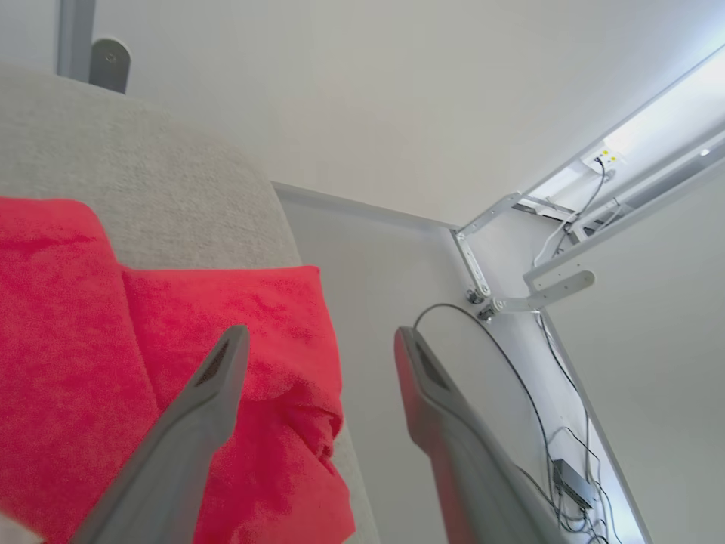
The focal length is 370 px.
Q1. Camera-to-point at (34, 173) range?
(1) 28 inches (2) 7 inches (3) 15 inches
A1. (2) 7 inches

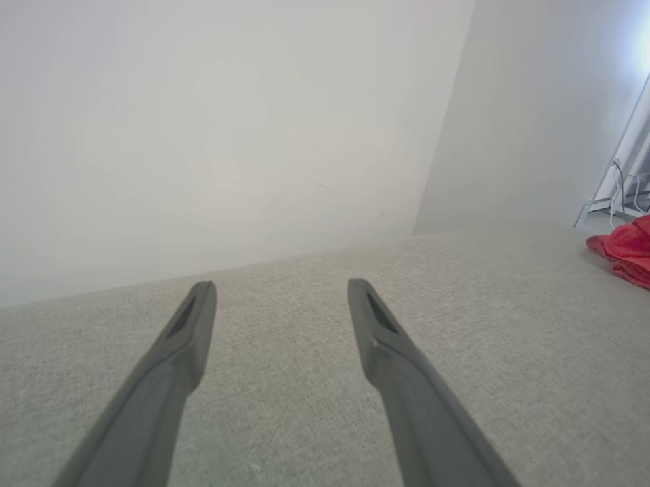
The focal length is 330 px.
Q2. Camera-to-point at (235, 159) range?
(1) 4 inches (2) 18 inches (3) 9 inches
A2. (2) 18 inches

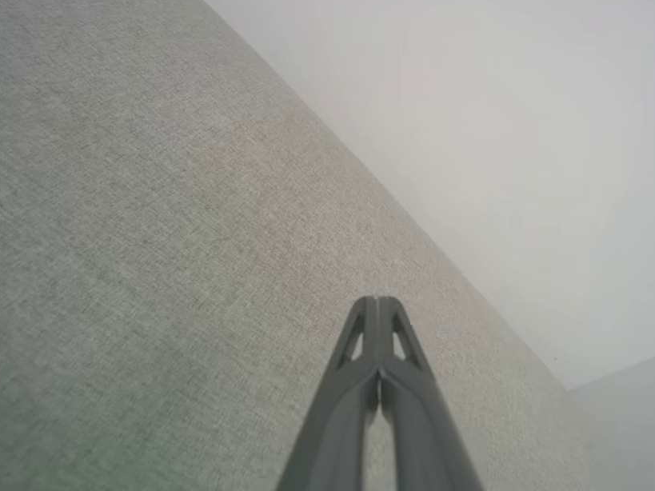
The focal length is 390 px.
Q3. Camera-to-point at (39, 96) range?
(1) 38 inches (2) 18 inches (3) 8 inches (4) 4 inches
A3. (3) 8 inches

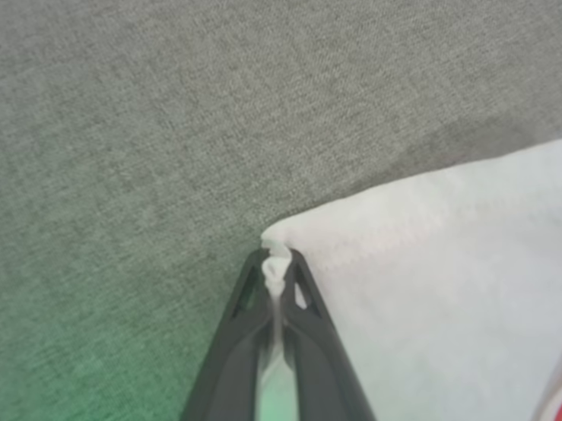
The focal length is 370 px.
Q4. Camera-to-white panel at (465, 254) range?
(1) 20 inches (2) 4 inches (3) 9 inches (4) 2 inches
A4. (2) 4 inches

